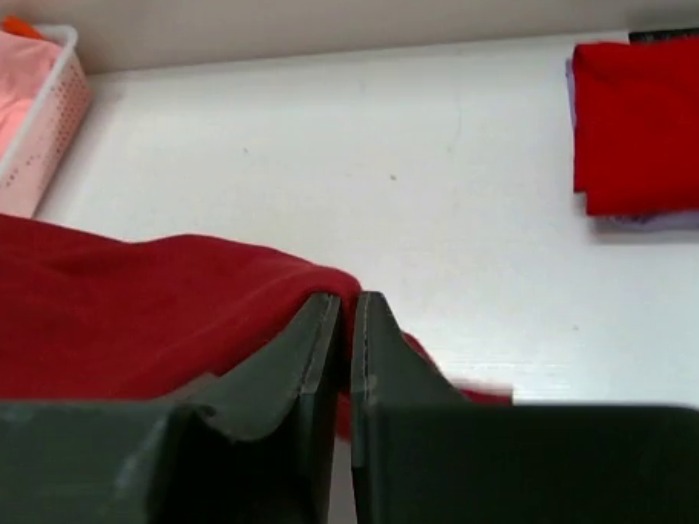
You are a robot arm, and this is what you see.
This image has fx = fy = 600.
What's the range from the camera to point (170, 132)? Answer in cm. Number only.
83.0
Does point (390, 109) or point (639, 337) sit farther from the camera?
point (390, 109)
Looking at this photo, would you say point (471, 138) is nearer to the camera than point (198, 62)? Reply YES or NO.
YES
how far away is point (132, 42) from the camera in this shot
Answer in cm. Number only.
85.3
Work out how far point (166, 161) is from the camera's viewpoint. Answer in cm. Number only.
80.4
